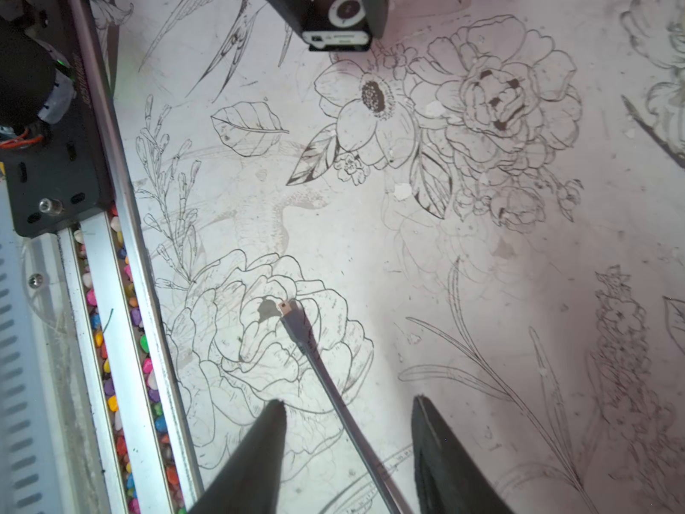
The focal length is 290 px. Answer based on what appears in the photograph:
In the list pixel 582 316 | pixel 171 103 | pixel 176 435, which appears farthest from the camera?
pixel 171 103

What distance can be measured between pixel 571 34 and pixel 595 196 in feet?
0.339

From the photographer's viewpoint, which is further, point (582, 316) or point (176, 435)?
point (176, 435)

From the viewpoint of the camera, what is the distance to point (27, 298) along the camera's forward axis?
0.689 ft

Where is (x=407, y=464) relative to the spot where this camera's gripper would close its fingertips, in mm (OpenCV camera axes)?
(36, 65, 75)

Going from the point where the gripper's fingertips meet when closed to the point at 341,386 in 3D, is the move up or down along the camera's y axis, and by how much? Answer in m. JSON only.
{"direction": "down", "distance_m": 0.026}

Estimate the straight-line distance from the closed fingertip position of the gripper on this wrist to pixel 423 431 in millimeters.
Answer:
25

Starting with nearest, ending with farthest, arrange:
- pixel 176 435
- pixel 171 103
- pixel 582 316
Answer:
pixel 582 316 → pixel 176 435 → pixel 171 103

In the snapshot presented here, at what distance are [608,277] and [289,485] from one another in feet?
0.731

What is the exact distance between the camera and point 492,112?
186mm

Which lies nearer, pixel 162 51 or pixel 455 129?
pixel 455 129

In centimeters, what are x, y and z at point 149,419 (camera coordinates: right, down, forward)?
(-12.6, 9.8, 19.3)

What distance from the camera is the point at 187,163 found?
20.9cm

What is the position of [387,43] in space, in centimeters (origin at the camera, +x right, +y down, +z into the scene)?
(3.2, -14.1, 20.0)

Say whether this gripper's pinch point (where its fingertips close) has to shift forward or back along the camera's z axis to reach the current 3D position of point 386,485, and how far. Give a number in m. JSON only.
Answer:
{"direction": "forward", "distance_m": 0.075}

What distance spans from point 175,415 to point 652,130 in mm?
344

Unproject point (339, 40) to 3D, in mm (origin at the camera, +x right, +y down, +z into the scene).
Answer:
(-2, -113, 160)

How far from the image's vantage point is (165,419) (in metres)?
0.190

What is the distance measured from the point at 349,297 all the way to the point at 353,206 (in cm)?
5.6

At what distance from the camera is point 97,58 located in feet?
0.747

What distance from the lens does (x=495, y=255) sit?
6.95 inches

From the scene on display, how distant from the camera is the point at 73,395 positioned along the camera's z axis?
19.8 centimetres

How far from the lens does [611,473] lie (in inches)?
6.19

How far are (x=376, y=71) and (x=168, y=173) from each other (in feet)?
0.534

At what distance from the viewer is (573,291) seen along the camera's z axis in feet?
0.554

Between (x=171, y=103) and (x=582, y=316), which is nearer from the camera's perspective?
(x=582, y=316)

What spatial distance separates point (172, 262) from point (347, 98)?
0.161 m
